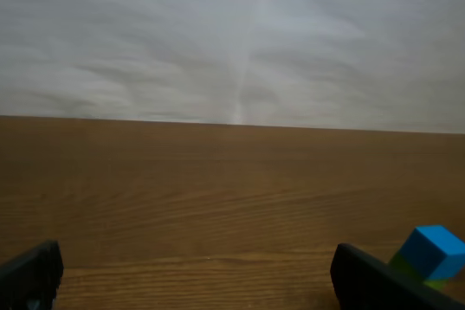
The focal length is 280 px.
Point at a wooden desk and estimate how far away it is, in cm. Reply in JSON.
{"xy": [181, 190], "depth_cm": 42.8}
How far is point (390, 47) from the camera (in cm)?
66.5
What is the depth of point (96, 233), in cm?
33.3
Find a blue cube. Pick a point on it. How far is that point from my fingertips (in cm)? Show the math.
Where the fingertips would meet: at (193, 260), depth ≈ 9.6 cm
Blue cube: at (435, 251), depth ≈ 19.9 cm
Ahead = object depth − fingertip depth = 19.9 − 9.6 = 10.3 cm
Right of the fingertips ≈ 17.3 cm
Down from the fingertips ≈ 3.2 cm
Total distance = √(ahead² + right² + down²) = √(10.3² + 17.3² + 3.2²) = 20.4 cm
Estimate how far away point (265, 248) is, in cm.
34.5
